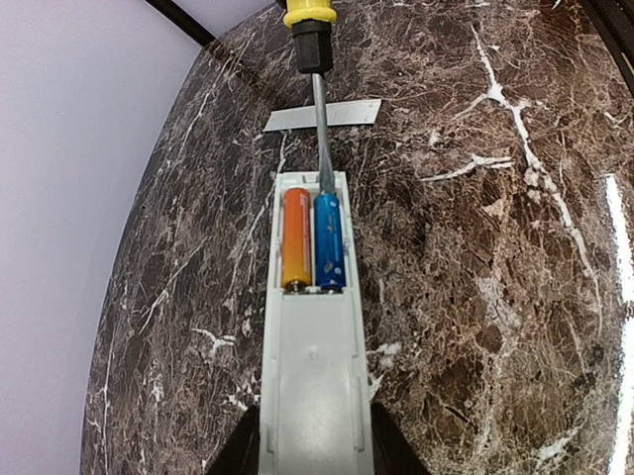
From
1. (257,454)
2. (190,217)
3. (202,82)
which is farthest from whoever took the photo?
(202,82)

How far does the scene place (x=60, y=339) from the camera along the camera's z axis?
18.20 inches

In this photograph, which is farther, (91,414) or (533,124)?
(91,414)

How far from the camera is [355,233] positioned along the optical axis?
0.262 meters

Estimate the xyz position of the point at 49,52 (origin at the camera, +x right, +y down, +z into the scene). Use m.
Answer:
(-0.497, -0.356, 0.448)

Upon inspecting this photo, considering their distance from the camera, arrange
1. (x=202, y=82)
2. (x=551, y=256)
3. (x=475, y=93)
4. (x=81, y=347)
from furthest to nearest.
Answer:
(x=202, y=82) → (x=81, y=347) → (x=475, y=93) → (x=551, y=256)

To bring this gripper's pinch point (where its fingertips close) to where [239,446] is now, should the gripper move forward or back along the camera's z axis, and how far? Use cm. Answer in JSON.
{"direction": "back", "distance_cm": 2.5}

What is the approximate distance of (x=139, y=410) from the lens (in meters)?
0.348

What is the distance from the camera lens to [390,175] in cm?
26.1

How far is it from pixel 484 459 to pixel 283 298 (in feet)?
0.529

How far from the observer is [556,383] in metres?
0.142

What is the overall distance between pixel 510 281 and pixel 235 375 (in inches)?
9.16

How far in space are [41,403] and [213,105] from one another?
1.952 feet

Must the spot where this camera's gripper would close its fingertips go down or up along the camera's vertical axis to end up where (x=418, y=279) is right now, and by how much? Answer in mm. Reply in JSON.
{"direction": "up", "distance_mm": 27}

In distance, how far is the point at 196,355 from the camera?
319 millimetres

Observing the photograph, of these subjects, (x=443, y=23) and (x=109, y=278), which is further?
(x=109, y=278)

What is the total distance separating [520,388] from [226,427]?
9.36 inches

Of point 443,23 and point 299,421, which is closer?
point 299,421

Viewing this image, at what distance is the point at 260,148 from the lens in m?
0.380

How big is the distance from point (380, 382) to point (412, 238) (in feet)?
0.330

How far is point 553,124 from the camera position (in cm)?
19.1

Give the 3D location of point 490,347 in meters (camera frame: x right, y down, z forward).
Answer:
(0.107, 0.064, 0.174)

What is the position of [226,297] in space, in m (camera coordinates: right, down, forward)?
(-0.081, 0.057, 0.322)

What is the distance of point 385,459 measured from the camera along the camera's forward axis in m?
0.066

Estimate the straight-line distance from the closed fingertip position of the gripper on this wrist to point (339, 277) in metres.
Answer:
0.045

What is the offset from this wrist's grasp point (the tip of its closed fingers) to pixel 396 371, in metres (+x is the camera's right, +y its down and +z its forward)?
(0.054, 0.032, 0.111)

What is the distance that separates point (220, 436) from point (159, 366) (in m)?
0.130
